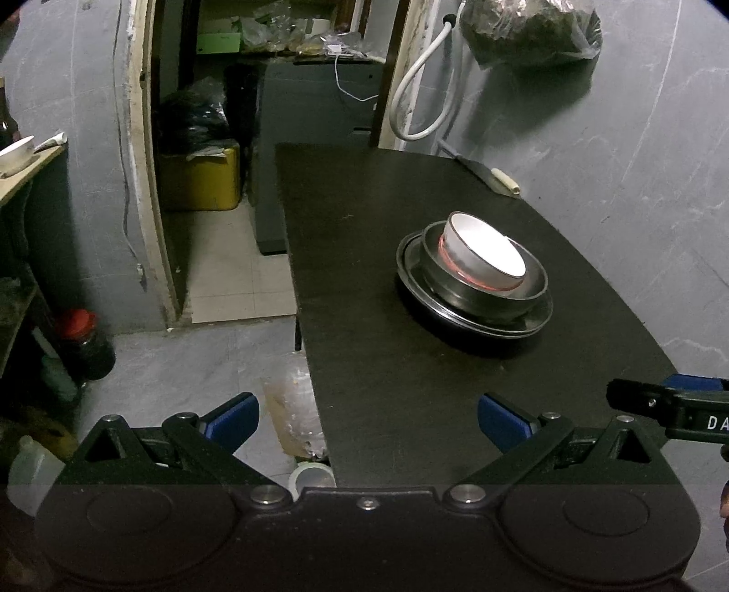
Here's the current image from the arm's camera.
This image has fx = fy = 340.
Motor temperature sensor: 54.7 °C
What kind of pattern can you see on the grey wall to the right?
The grey wall has thin, pale, marble-like veins running across it.
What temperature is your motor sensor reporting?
54.7 °C
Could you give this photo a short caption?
Stacked bowls on a dark table
Camera-to-plastic bag near 296,419 range in meters?
The camera is 0.652 metres from the plastic bag near 296,419.
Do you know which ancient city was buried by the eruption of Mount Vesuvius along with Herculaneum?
Pompeii was buried along with Herculaneum when Vesuvius erupted in AD 79.
Say whether the surface at 233,308 is located less than 0.99 metres from the camera that shot this. Answer yes or no.
no
Estimate how far the surface at 233,308 lies from the plastic bag near 296,419 in the physical scene. Use meters.
~0.758 metres
Which one is farther, camera-wise: the surface at 236,429 or the surface at 300,166?
The more distant is the surface at 300,166.
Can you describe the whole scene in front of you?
I'm looking along a dark tabletop beside a grey wall, with a stack of bowls sitting on it. To the left, an open doorway leads to another space with a yellow container and some bags. Parts of a gripper with blue pads show at the bottom of the view.
